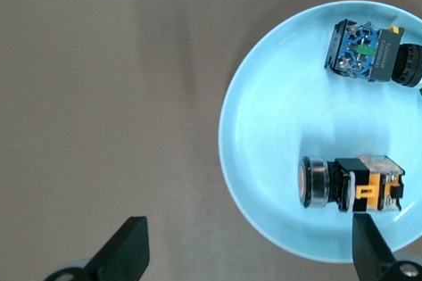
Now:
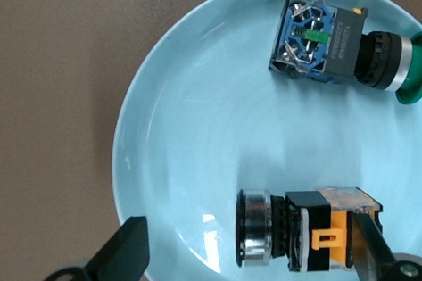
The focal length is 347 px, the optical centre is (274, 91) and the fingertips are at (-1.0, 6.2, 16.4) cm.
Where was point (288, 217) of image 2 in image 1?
[339, 177]
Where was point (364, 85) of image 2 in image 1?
[397, 83]
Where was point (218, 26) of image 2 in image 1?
[287, 37]
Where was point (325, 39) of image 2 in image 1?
[371, 53]
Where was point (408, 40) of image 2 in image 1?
out of view
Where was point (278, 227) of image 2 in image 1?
[333, 183]
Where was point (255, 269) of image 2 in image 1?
[314, 210]
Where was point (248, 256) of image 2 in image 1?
[312, 202]
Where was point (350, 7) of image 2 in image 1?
[389, 24]
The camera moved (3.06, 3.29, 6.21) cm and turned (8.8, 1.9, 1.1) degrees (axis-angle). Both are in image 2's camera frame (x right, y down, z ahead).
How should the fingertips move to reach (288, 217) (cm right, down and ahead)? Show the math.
In image 1: (339, 177)
Lens distortion: small
Without the rotation = (339, 177) rotated by (-8.8, -1.9, -1.1) degrees = (332, 234)
Disparity in x = 332 - 288 = 44 px
Pixels from centre = 332 - 274 = 58 px
Depth = (focal length × move right - pixels from centre × move ahead) / disparity = (347 × 3.06 - 58 × 6.21) / 44 = (1061.82 - 360.18) / 44 = 701.64 / 44 = 15.9 cm
Right of the camera = (x - centre x) × depth / focal length = (288 - 274) × 15.9 / 347 = 0.6 cm
Down from the camera = (y - centre y) × depth / focal length = (217 - 91) × 15.9 / 347 = 5.8 cm
Offset = (right, down, depth) - fingertips = (0.6, 5.8, 15.9) - (-1.0, 6.2, 16.4) = (1.6, -0.4, -0.5) cm
Between the fingers? yes
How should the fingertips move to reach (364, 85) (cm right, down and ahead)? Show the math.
In image 1: (397, 83)
Lens distortion: small
Without the rotation = (397, 83) rotated by (-8.8, -1.9, -1.1) degrees = (385, 134)
Disparity in y = 134 - 85 = 49 px
Pixels from centre = 134 - 91 = 43 px
Depth = (focal length × move down - pixels from centre × move ahead) / disparity = (347 × 3.29 - 43 × 6.21) / 49 = (1141.63 - 267.03) / 49 = 874.6 / 49 = 17.8 cm
Right of the camera = (x - centre x) × depth / focal length = (364 - 274) × 17.8 / 347 = 4.6 cm
Down from the camera = (y - centre y) × depth / focal length = (85 - 91) × 17.8 / 347 = -0.3 cm
Offset = (right, down, depth) - fingertips = (4.6, -0.3, 17.8) - (-1.0, 6.2, 16.4) = (5.6, -6.5, 1.4) cm
Between the fingers? no
